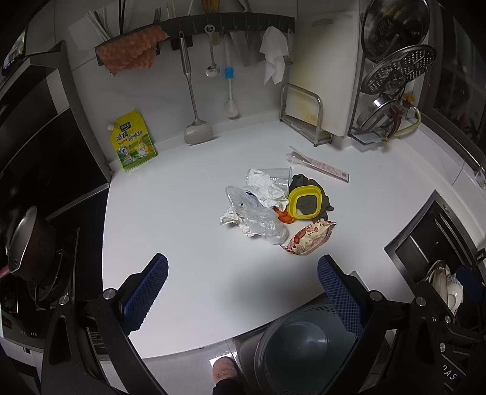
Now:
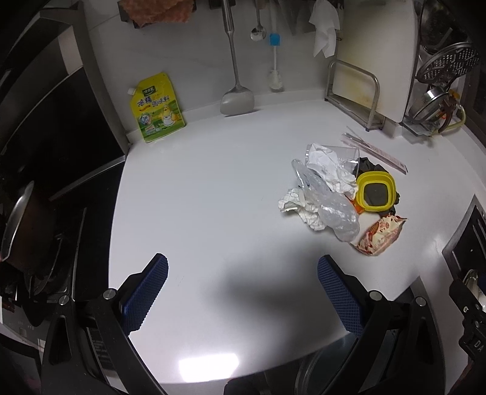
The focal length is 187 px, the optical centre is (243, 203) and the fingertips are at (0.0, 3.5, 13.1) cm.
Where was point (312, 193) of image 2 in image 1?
[242, 210]
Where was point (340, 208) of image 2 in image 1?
[260, 219]
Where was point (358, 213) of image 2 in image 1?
[288, 221]
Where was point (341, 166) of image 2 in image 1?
[273, 185]
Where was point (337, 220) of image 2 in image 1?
[260, 229]
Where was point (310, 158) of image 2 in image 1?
[249, 181]
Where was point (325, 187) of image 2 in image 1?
[256, 203]
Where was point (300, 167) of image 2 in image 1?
[234, 191]
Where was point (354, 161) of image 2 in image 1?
[286, 179]
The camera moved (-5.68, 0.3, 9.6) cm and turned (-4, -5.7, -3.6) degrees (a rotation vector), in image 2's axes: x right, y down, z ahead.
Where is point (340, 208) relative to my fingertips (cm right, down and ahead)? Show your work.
In image 1: (260, 219)
Lens distortion: too large to triangulate
Depth ≈ 20.0 cm
Right of the camera ≈ 11.5 cm
Down from the camera ≈ 0.6 cm
Offset = (right, down, depth) − fingertips = (11.5, 0.6, 20.0) − (0.0, 3.5, 13.1) = (11.5, -2.9, 6.9) cm
Would the fingertips close on that exact spot? no
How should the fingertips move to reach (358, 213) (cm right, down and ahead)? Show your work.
In image 1: (288, 221)
Lens distortion: too large to triangulate
Depth ≈ 25.9 cm
Right of the camera ≈ 18.7 cm
Down from the camera ≈ 1.6 cm
Offset = (right, down, depth) − fingertips = (18.7, 1.6, 25.9) − (0.0, 3.5, 13.1) = (18.7, -1.9, 12.8) cm
Would the fingertips close on that exact spot? no
